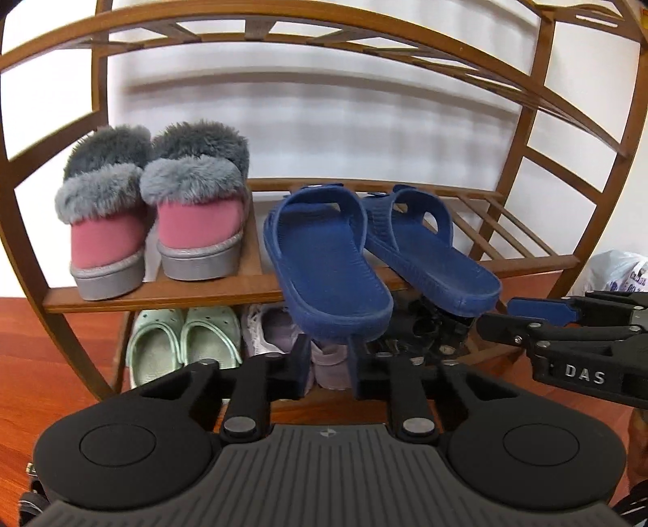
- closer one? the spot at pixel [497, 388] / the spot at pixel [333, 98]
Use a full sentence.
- The nearer to the camera, of the spot at pixel [497, 388] and the spot at pixel [333, 98], is the spot at pixel [497, 388].
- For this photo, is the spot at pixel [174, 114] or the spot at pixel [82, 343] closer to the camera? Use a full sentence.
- Of the spot at pixel [174, 114] and the spot at pixel [82, 343], nearest the camera position is the spot at pixel [174, 114].
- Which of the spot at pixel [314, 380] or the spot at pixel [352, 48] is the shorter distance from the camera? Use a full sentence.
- Between the spot at pixel [314, 380] and the spot at pixel [352, 48], the one closer to the camera is the spot at pixel [352, 48].
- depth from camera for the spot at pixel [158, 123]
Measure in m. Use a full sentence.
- From the lens, the spot at pixel [158, 123] is about 0.345 meters away.
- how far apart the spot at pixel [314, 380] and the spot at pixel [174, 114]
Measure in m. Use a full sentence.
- distance from the spot at pixel [314, 380] to the spot at pixel [174, 114] is roughly 0.415 meters
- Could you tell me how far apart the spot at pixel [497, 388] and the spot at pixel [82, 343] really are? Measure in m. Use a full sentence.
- In the real scene, the spot at pixel [497, 388] and the spot at pixel [82, 343] are separated by 0.600 meters, point to point.
